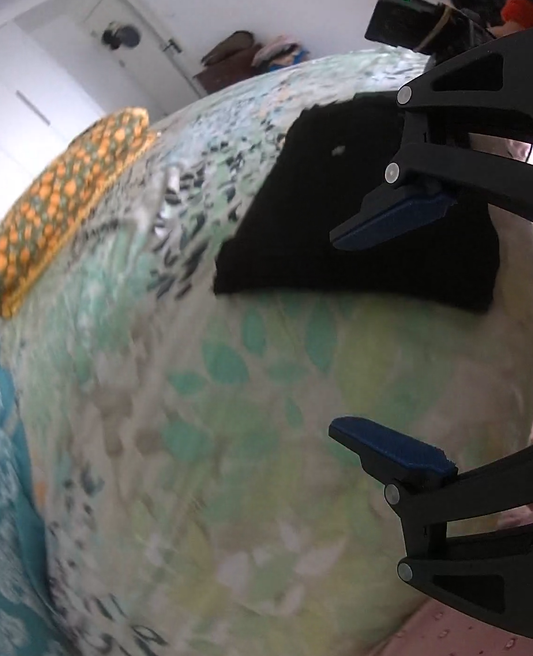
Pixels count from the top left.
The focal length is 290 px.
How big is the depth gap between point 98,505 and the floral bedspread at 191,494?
0.04 m
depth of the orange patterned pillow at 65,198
0.78 m
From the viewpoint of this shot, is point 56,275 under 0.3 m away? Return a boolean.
false
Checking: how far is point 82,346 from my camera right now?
0.40 m
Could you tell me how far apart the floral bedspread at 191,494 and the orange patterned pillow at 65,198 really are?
1.07 m
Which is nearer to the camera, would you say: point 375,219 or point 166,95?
point 375,219
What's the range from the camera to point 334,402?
0.18 m
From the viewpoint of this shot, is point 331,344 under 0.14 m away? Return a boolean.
false
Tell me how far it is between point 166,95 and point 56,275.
2.91 m
